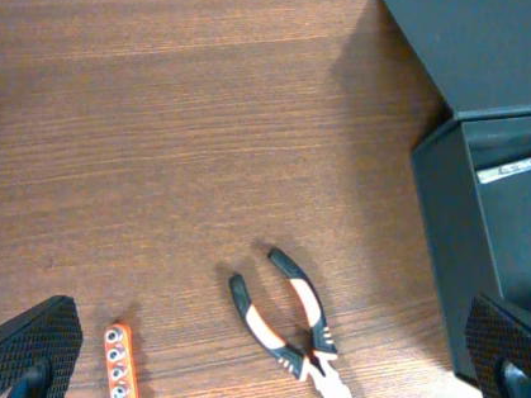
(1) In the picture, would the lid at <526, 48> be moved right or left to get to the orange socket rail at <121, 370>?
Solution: left
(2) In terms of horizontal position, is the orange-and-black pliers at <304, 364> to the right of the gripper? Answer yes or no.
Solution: yes
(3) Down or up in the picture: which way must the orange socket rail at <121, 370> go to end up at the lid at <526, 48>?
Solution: up
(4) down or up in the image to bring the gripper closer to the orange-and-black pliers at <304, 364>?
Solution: down
